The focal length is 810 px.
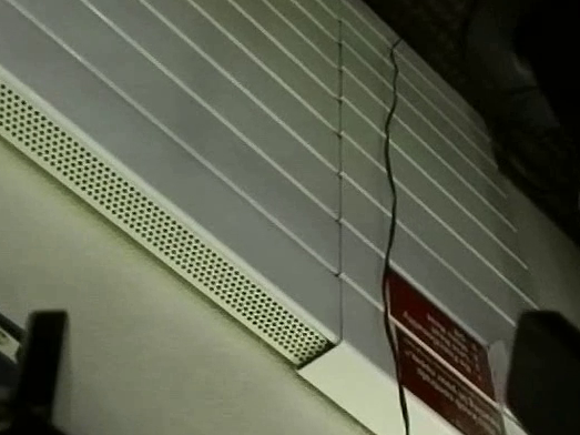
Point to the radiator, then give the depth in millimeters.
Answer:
[134,91], 572 millimeters

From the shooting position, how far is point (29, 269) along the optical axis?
0.50 metres

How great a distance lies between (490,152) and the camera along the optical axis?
1.23 metres

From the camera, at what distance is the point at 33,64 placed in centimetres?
49.3

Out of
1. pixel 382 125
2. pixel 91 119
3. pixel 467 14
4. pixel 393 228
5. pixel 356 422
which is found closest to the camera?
pixel 91 119

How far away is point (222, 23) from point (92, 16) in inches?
7.91

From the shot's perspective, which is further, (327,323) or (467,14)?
(467,14)

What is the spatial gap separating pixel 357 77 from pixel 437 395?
46.8cm

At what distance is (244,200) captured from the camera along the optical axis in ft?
1.94

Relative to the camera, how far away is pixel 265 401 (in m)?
0.57

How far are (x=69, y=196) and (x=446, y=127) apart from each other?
720mm

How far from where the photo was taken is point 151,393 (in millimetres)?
553

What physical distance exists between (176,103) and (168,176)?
3.77 inches

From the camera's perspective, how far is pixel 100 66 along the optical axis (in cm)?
55.7

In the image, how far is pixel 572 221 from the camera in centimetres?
136.3

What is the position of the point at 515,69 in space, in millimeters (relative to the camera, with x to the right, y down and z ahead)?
(336, -226, 1352)

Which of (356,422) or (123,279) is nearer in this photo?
(123,279)

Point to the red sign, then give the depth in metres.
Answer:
[437, 371], 0.640 metres

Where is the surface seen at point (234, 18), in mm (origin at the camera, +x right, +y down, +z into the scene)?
(-56, -194, 807)
